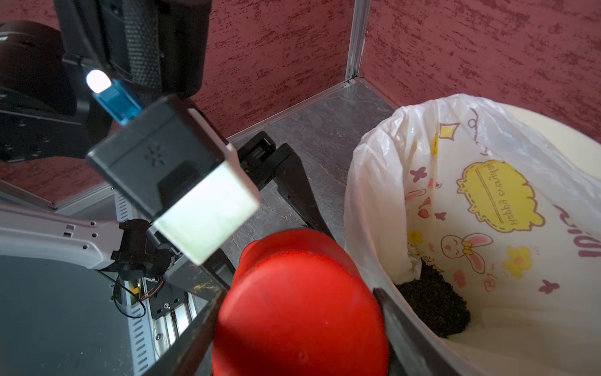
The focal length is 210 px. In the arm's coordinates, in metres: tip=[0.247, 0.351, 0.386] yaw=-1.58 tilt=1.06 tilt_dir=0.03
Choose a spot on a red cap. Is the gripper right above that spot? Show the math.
Red cap: pixel (299, 323)
Spot straight below the gripper: (298, 304)
Offset right in the picture ≈ 0.002 m
Offset up in the picture ≈ -0.008 m
Picture right, in the arm's axes = (cos(yaw), sin(yaw)) = (cos(-1.58), sin(-1.58)) = (-0.009, -1.000)
Picture up, in the arm's axes = (-sin(yaw), cos(yaw)) = (1.000, -0.009)
Move = offset right × picture right + offset up × picture up = 0.002 × (-0.009, -1.000) + (-0.008) × (1.000, -0.009) = (-0.008, -0.002) m
New position = tip + move = (0.247, 0.351) + (-0.008, -0.002) = (0.239, 0.349) m
Length of the move = √((-0.008)² + (-0.002)²) = 0.008 m
Lined up (within 0.02 m)? 0.008 < 0.02, so yes
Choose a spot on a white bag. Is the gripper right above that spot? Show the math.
White bag: pixel (458, 178)
Spot straight below the gripper: (298, 304)
Offset right in the picture ≈ 0.197 m
Offset up in the picture ≈ 0.147 m
Picture right, in the arm's axes = (cos(yaw), sin(yaw)) = (cos(-1.58), sin(-1.58)) = (-0.009, -1.000)
Picture up, in the arm's axes = (-sin(yaw), cos(yaw)) = (1.000, -0.009)
Move = offset right × picture right + offset up × picture up = 0.197 × (-0.009, -1.000) + 0.147 × (1.000, -0.009) = (0.145, -0.198) m
New position = tip + move = (0.247, 0.351) + (0.145, -0.198) = (0.392, 0.153) m
Length of the move = √(0.145² + (-0.198)²) = 0.245 m
Lined up (within 0.02 m)? 0.245 ≥ 0.02, so no
